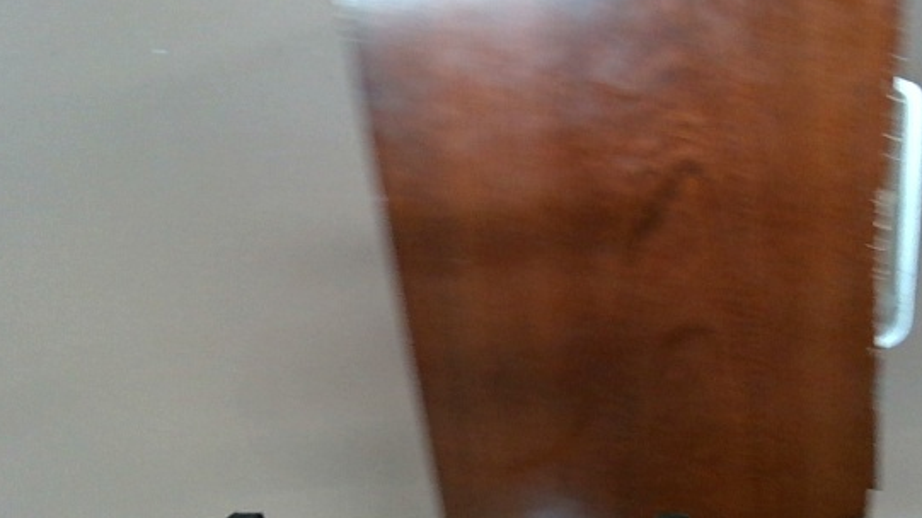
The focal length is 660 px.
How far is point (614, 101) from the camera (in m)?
0.320
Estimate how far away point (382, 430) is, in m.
0.623
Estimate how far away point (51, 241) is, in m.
0.571
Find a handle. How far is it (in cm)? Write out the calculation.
Location: (909, 161)
Edge pixels: (893, 347), (912, 82)
Size in pixels = sqrt((912 - 893)**2 + (347 - 82)**2) = 266 px
Real size ~ 22.7 cm
Distance from the camera = focal length * real size / size in pixels = 660 * 22.7 / 266 = 56.3 cm
